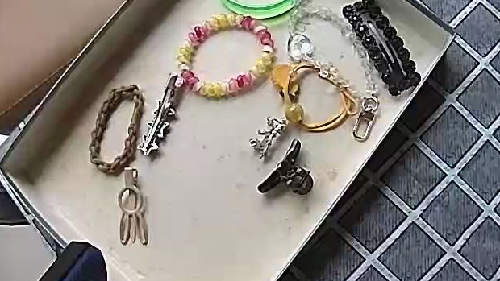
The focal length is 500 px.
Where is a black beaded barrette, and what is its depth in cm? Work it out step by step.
Location: (373, 30)
Opposite edges: (357, 1), (409, 89)
Apparent size = sqrt((409 - 357)**2 + (89 - 1)**2) = 102 px
Real size ~ 8.1 cm
Distance = focal length * real size / apparent size = 500 * 8.1 / 102 = 39.7 cm
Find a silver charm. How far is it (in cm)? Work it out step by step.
Location: (167, 106)
Opposite edges: (146, 155), (179, 80)
Apparent size = sqrt((179 - 146)**2 + (155 - 80)**2) = 82 px
Real size ~ 6.1 cm
Distance = focal length * real size / apparent size = 500 * 6.1 / 82 = 37.2 cm
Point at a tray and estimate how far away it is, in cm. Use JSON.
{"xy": [221, 245], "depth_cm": 33.8}
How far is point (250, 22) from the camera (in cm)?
37.3
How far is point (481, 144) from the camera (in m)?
0.364
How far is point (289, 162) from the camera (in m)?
0.345
